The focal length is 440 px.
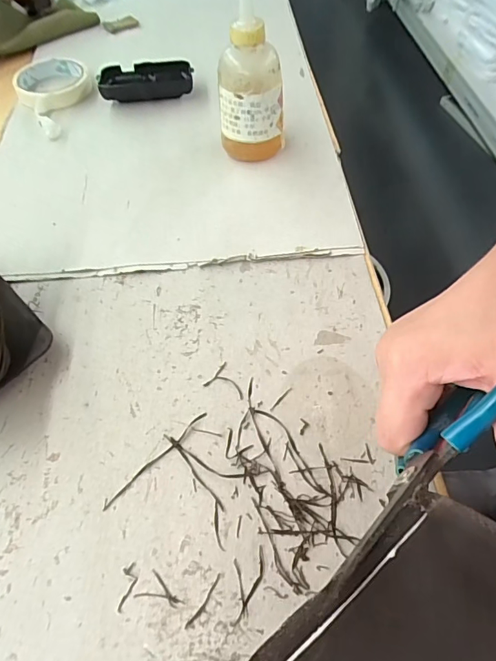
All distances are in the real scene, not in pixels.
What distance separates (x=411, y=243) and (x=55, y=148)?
1566 millimetres

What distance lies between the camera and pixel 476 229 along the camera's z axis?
1746 millimetres

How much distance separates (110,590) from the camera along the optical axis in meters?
0.25

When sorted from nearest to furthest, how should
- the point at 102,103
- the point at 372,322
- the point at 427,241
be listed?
1. the point at 372,322
2. the point at 102,103
3. the point at 427,241

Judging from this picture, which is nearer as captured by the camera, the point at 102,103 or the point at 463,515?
the point at 463,515

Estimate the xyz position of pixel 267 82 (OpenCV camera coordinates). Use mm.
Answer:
(17, -227, 408)

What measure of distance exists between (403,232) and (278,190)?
1.50m

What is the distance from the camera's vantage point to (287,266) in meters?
0.38

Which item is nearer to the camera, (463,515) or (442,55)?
(463,515)

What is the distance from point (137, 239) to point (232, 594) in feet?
0.96

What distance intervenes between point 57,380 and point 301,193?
278 mm

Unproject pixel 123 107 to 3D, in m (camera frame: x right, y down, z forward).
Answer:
(-0.147, -0.262, 0.523)

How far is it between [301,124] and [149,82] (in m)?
0.20

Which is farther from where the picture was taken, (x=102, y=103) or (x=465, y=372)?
(x=102, y=103)

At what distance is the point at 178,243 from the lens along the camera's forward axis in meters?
0.40

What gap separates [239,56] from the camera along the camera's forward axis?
391 mm

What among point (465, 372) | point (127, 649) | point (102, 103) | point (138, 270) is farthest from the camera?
point (102, 103)

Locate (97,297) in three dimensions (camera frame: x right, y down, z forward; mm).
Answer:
(-126, -28, 373)

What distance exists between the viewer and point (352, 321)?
0.35m

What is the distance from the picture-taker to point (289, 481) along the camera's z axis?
0.28 meters

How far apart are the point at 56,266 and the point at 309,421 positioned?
0.26 m

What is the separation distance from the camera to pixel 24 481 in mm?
287

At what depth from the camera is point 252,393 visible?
1.042 feet
